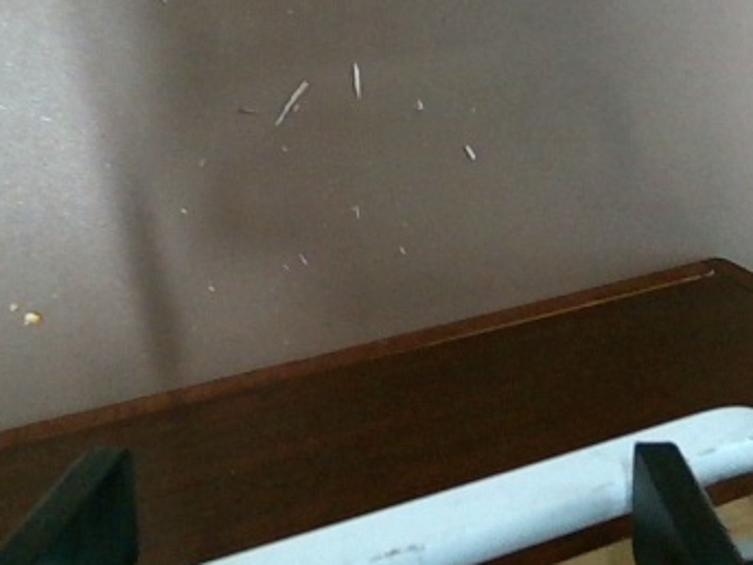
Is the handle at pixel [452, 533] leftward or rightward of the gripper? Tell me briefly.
Horizontally, the handle at pixel [452, 533] is offset from the gripper to the right.
